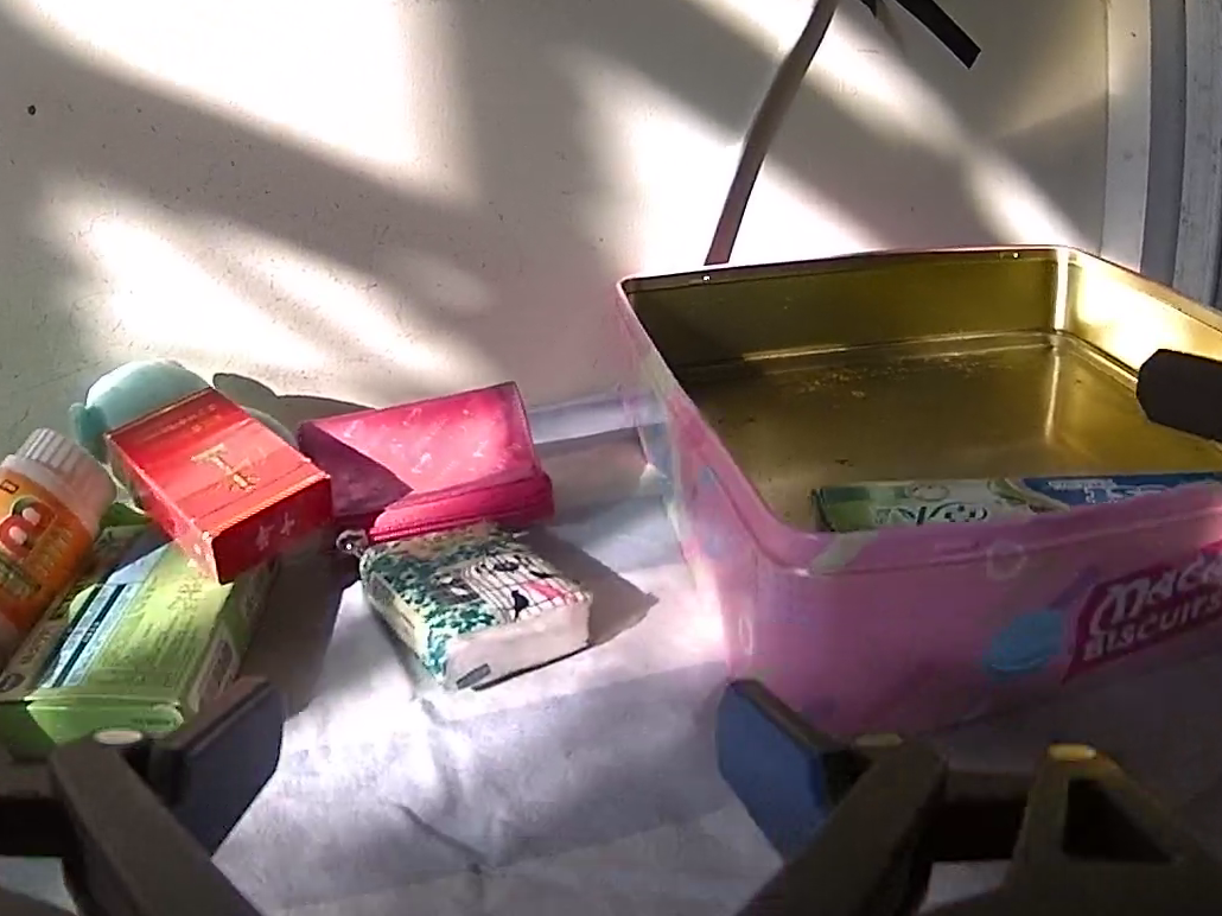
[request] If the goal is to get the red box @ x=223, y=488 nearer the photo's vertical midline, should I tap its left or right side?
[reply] left
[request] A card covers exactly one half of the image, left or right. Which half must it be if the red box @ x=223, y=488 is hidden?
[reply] left
